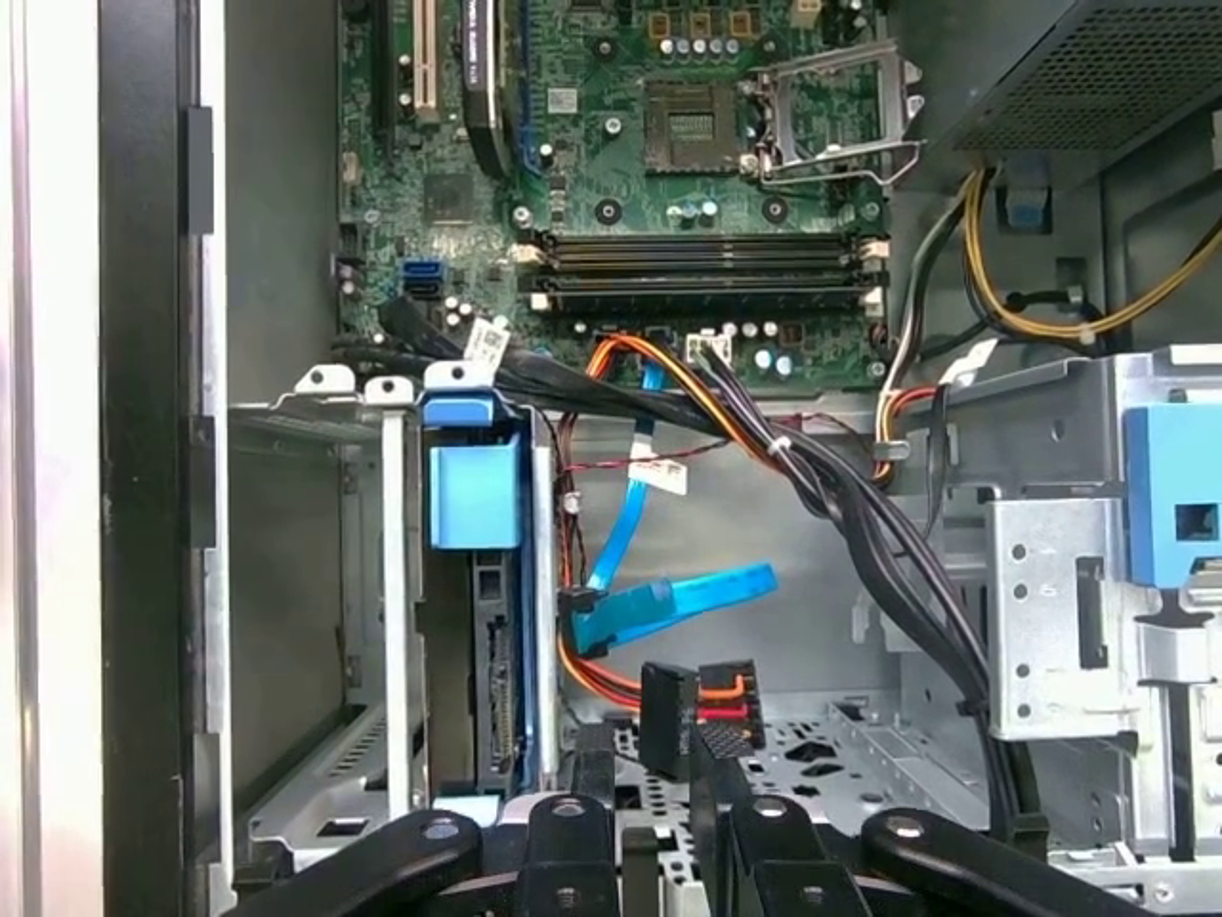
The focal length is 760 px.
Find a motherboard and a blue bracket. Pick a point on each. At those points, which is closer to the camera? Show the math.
Motherboard: pixel (569, 172), depth ~ 33.8 cm
Blue bracket: pixel (1173, 440), depth ~ 18.3 cm
Comparison: 18.3 < 33.8
Closer: blue bracket
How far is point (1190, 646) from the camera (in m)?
0.18
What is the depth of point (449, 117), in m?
0.34
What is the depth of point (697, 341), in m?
0.31
